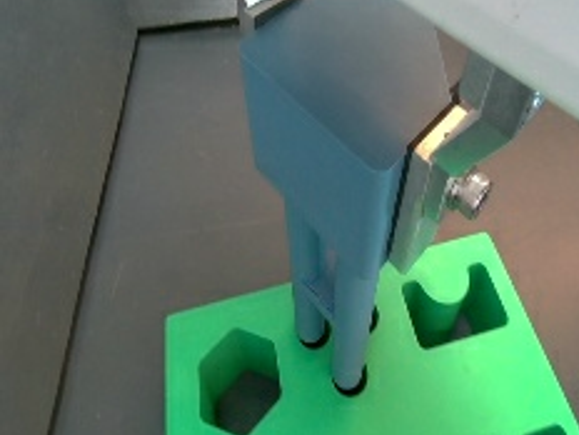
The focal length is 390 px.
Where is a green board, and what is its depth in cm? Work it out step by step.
Location: (462, 411)
Endpoints: (168, 402), (565, 402)
Span in the image = 565 − 168 = 397 px
True span ≈ 23.3 cm
Distance from the camera = focal length × true span ÷ span in the image = 390 × 23.3 ÷ 397 = 22.9 cm
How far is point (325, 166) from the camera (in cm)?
13.9
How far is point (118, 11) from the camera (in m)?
0.471
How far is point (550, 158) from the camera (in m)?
0.384
